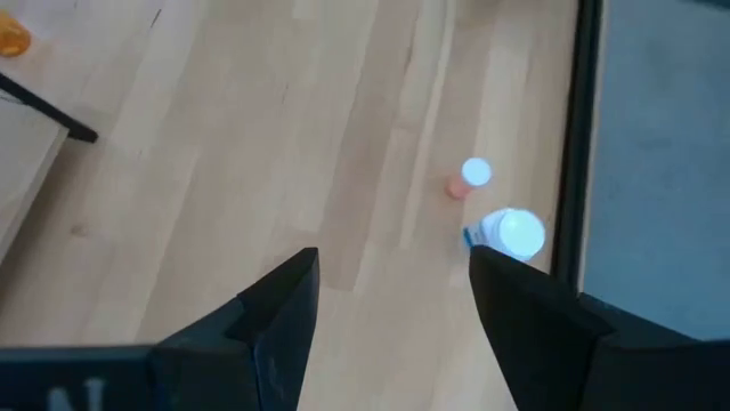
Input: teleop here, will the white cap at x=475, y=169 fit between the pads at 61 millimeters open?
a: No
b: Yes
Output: b
